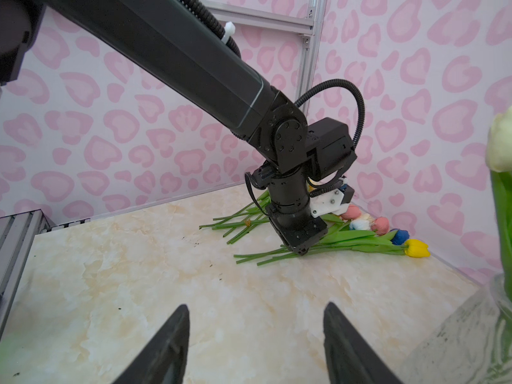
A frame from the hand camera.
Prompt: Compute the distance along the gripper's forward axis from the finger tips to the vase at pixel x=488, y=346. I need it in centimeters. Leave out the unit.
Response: 2.6

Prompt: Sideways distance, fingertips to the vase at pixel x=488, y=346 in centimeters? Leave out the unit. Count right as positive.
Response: 16.5

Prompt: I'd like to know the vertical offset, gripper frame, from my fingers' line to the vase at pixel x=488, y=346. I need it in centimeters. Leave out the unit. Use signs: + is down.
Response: 7.0

